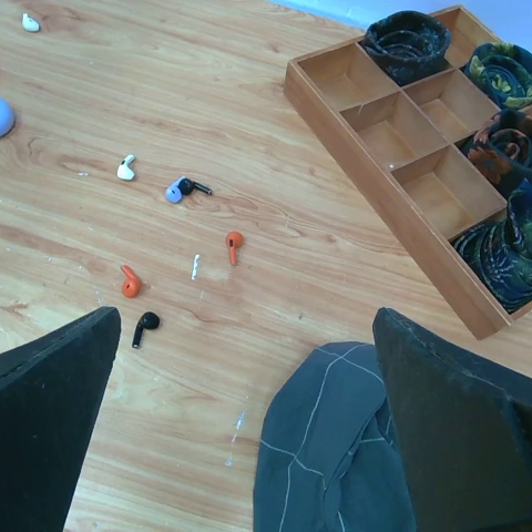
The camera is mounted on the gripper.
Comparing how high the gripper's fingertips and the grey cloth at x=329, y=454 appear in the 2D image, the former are higher.
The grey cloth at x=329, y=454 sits 0.292 m from the camera.
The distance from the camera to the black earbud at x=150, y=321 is 0.370 m.
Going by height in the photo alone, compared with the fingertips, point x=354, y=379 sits lower.
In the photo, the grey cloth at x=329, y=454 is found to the right of the gripper.
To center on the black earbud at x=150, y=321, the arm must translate left.
